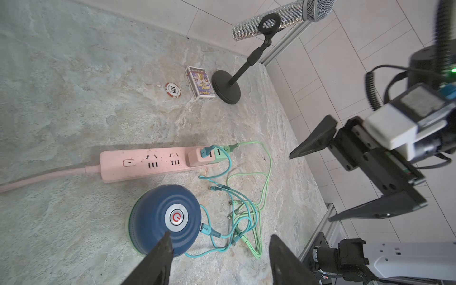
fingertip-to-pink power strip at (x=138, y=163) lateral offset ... 137mm left
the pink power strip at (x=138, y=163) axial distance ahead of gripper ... 163mm
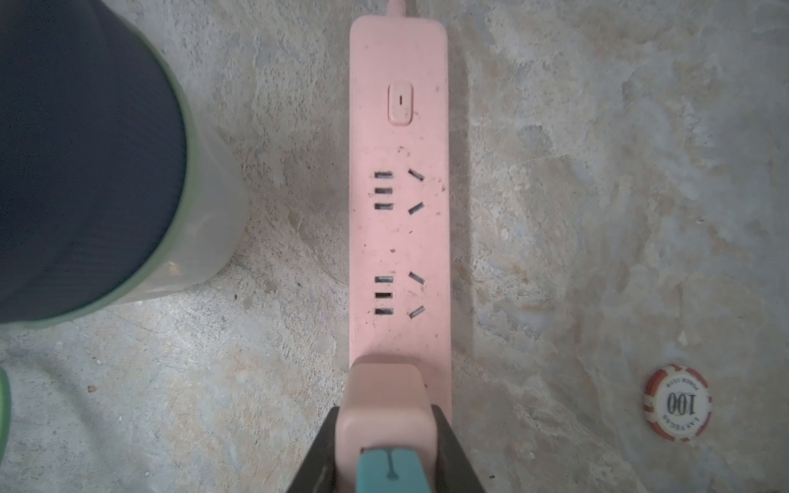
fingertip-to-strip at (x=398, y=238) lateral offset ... 6mm right
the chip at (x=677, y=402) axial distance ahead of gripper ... 48mm
